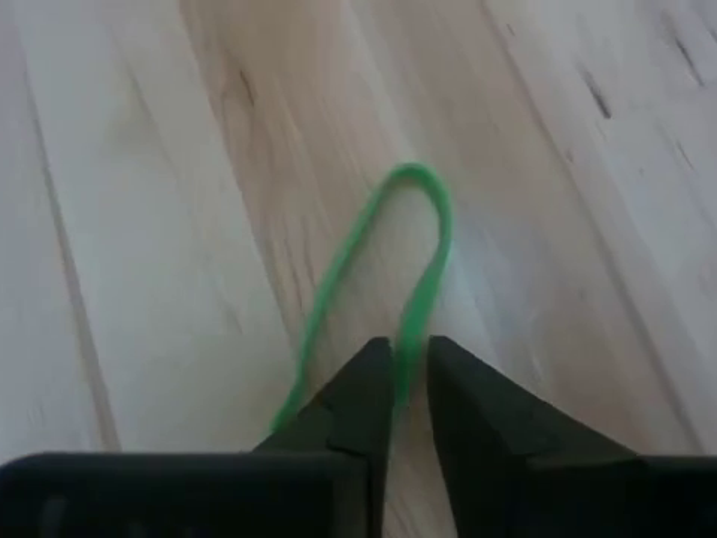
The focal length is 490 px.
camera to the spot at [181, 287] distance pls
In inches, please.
The spot at [181, 287] sits about 4 in away.
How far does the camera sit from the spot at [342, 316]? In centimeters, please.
11 cm, roughly.
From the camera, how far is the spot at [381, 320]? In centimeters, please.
Roughly 11 cm from the viewpoint.
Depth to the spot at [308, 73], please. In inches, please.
It's roughly 5 in from the lens.
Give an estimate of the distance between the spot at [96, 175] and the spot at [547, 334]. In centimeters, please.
It comes to 11 cm.
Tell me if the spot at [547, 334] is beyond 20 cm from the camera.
no
